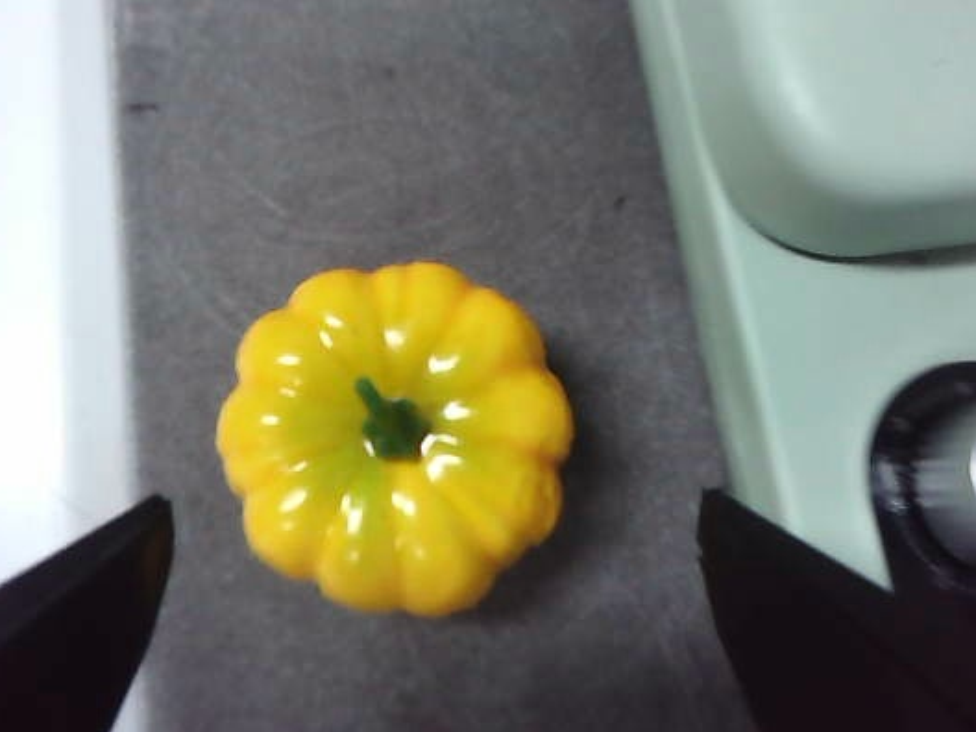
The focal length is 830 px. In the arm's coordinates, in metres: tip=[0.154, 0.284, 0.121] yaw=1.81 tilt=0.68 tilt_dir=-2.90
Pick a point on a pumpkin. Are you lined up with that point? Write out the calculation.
Pumpkin: pixel (394, 437)
Where the gripper would land if it went straight down: (438, 539)
Offset right in the image ≈ -0.009 m
Offset up in the image ≈ 0.020 m
Image right, in the arm's axes = (cos(yaw), sin(yaw)) = (cos(1.81), sin(1.81)) = (-0.237, 0.972)
Image up, in the arm's axes = (-sin(yaw), cos(yaw)) = (-0.972, -0.237)
Move = offset right × image right + offset up × image up = -0.009 × (-0.237, 0.972) + 0.020 × (-0.972, -0.237) = (-0.017, -0.013) m
Goal = tip + move = (0.154, 0.284) + (-0.017, -0.013) = (0.137, 0.271) m
Length of the move = √((-0.017)² + (-0.013)²) = 0.021 m
Lined up (within 0.02 m)? 0.021 ≥ 0.02, so no
